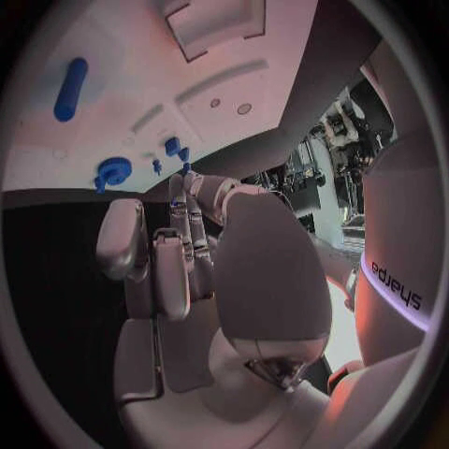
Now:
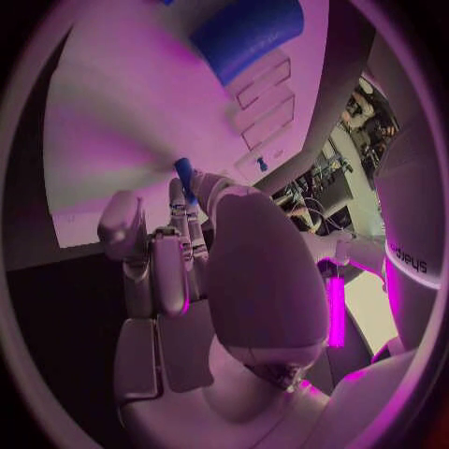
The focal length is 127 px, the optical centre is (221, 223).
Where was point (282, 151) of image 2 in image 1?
[251, 110]
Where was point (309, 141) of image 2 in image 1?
[288, 119]
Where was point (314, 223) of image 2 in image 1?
hidden
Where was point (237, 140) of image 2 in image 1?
[173, 53]
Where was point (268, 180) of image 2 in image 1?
[233, 154]
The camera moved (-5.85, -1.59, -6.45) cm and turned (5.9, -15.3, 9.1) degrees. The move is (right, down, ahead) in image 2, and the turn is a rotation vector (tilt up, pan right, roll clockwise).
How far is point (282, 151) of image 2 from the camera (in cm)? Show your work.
Same point in image 1: (251, 110)
Lens distortion: too large to triangulate
Estimated depth ≈ 23.3 cm
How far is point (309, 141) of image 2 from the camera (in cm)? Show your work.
Same point in image 1: (288, 119)
Lens distortion: too large to triangulate
Estimated depth ≈ 26.5 cm
